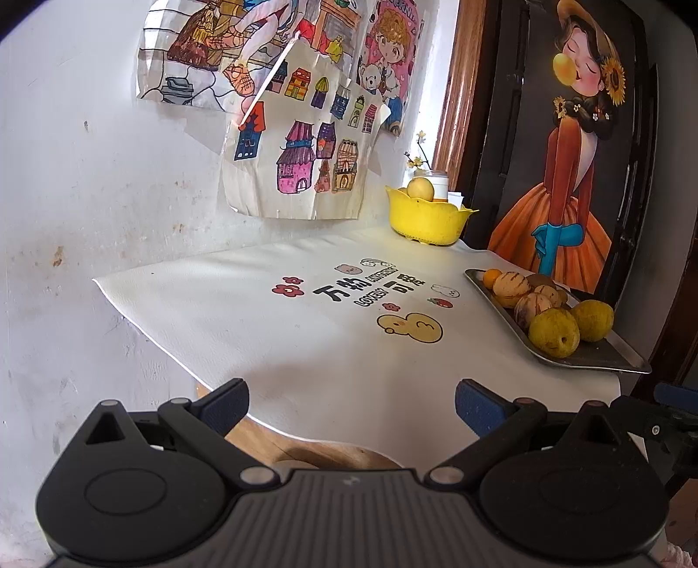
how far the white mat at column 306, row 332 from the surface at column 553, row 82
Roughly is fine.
122cm
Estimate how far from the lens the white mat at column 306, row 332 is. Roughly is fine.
25cm
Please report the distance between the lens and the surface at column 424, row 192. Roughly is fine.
62cm
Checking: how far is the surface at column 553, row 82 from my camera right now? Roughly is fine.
78cm
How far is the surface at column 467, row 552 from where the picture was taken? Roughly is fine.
4cm
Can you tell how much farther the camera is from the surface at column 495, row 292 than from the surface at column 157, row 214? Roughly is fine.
11cm
